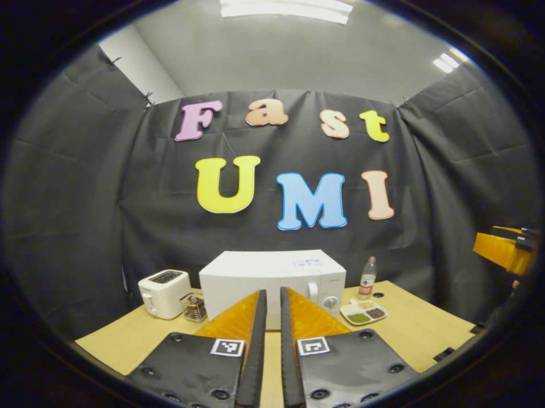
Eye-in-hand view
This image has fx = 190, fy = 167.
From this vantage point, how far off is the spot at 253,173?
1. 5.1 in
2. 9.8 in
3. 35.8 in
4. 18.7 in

3. 35.8 in

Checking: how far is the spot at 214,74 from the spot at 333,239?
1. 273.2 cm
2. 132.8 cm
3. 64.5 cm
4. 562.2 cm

1. 273.2 cm

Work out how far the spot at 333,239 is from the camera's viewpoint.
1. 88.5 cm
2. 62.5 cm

1. 88.5 cm

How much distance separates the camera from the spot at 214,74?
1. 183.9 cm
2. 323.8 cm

1. 183.9 cm

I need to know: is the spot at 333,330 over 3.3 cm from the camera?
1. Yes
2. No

1. Yes

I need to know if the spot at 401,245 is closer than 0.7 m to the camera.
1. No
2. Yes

1. No

